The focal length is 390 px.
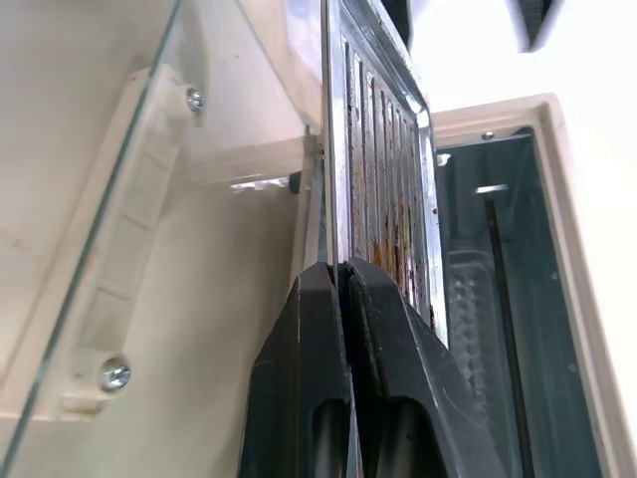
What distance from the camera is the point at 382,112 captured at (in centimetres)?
15.8

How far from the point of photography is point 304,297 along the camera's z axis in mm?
75

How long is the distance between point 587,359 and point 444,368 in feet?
0.543

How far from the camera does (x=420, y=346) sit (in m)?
0.065

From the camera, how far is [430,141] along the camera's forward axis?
0.716 ft

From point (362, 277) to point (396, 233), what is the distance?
7.6cm

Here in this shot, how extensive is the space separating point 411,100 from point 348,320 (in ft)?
0.489

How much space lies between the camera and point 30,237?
143mm

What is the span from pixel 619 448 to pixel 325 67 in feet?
0.641

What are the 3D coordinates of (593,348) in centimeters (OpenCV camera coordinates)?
(13.2, 5.2, 18.2)

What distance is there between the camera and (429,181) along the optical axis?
204mm

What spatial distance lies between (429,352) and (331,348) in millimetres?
16

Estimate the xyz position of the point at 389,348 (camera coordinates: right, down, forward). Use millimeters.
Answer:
(12, 18, 63)

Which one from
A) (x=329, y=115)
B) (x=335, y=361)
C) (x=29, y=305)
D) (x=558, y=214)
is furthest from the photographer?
(x=558, y=214)

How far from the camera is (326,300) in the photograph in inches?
2.94

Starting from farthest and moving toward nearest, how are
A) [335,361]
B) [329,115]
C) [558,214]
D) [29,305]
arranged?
[558,214]
[29,305]
[329,115]
[335,361]

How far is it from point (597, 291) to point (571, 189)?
0.056 metres

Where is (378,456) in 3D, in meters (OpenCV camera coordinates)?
(0.010, 0.035, 0.062)

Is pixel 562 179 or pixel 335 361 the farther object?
pixel 562 179

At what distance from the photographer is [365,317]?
0.069 m

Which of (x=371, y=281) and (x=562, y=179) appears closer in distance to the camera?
(x=371, y=281)

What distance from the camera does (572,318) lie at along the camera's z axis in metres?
0.195

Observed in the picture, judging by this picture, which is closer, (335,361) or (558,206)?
(335,361)
